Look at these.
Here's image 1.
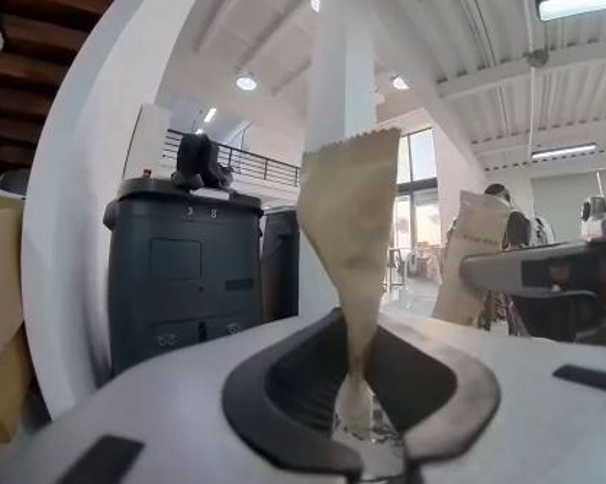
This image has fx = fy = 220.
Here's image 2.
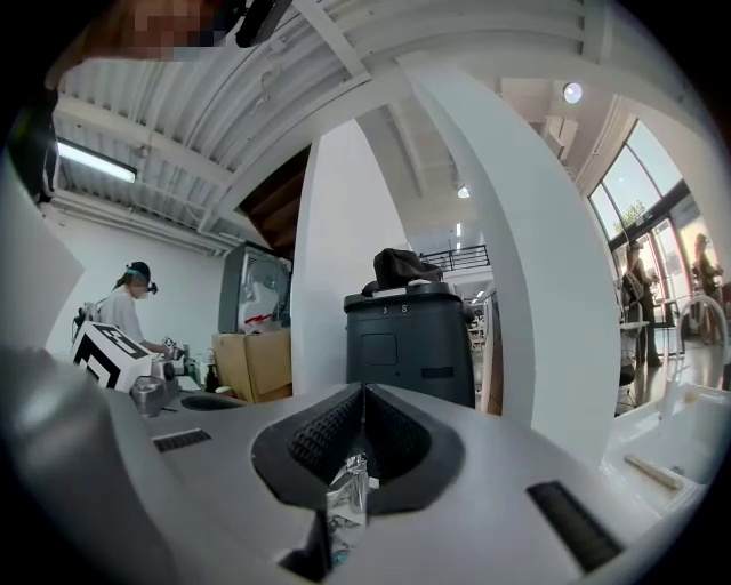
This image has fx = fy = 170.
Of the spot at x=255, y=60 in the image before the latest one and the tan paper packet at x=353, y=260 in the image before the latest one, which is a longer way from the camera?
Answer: The spot at x=255, y=60 in the image before the latest one.
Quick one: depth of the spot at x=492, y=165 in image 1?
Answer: About 3.80 metres.
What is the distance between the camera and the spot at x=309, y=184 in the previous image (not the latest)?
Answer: About 0.09 metres.
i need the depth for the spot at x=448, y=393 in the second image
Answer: About 0.54 metres.
